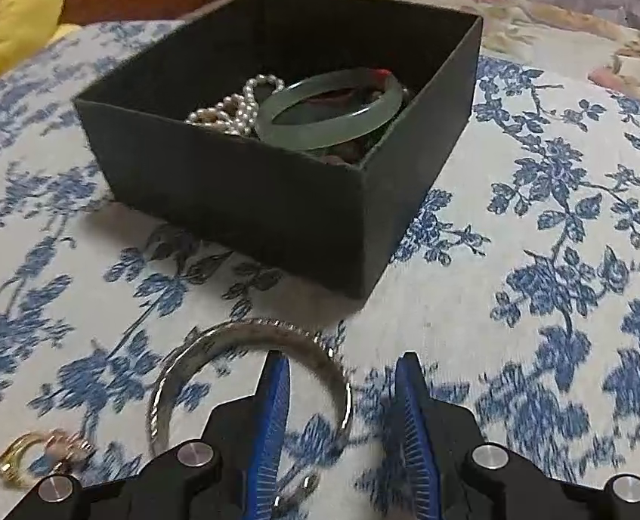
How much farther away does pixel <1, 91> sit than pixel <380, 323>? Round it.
About 18 cm.
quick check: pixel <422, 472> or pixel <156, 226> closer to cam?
That would be pixel <422, 472>.
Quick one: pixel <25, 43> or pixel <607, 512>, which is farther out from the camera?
It's pixel <25, 43>.
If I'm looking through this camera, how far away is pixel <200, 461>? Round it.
8 cm from the camera.
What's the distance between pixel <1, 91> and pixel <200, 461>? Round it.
That's roughly 41 cm.
